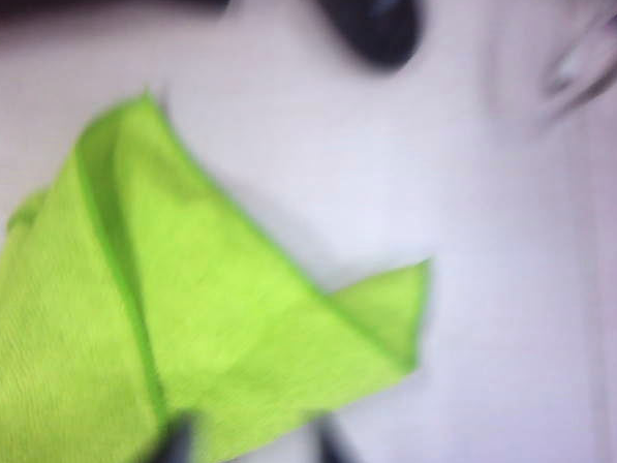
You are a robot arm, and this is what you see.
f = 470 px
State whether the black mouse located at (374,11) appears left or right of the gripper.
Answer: Right
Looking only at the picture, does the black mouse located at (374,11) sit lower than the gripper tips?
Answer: No
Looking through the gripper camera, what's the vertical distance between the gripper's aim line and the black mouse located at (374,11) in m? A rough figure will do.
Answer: Up by 0.06 m
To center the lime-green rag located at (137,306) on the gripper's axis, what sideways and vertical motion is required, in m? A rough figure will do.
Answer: Left by 0.07 m; down by 0.07 m
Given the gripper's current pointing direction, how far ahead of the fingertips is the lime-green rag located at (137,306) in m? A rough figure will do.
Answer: 0.12 m
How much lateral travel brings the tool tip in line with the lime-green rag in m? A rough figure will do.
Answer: Left by 0.07 m
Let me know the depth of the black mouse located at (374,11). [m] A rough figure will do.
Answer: 0.27 m
